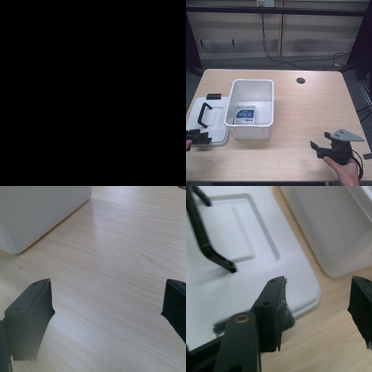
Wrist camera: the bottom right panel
Operator: For the point at [291, 349] and the point at [194, 220], whose distance to the camera is larger?
Robot: the point at [291, 349]
Operator: Camera-to-bin at [354, 228] range in cm?
Robot: approx. 15.3 cm
Operator: The point at [259, 225] or the point at [292, 286], farther from camera?
Robot: the point at [259, 225]
Operator: Is the point at [363, 204] less than 7.4 cm from the camera? Return a boolean.
Robot: false
Operator: Depth reading at the point at [339, 296] in cm?
Robot: approx. 22.4 cm
Operator: how far away is the point at [270, 241] from the camera in this shot
(Unit: cm)
Robot: approx. 21.2 cm
Operator: What's the 3D distance the point at [259, 225] to the bin at [354, 228] in cm?
Robot: approx. 12.0 cm
Operator: From the point at [291, 349], how far is the point at [292, 286] in cm?
Robot: approx. 7.1 cm
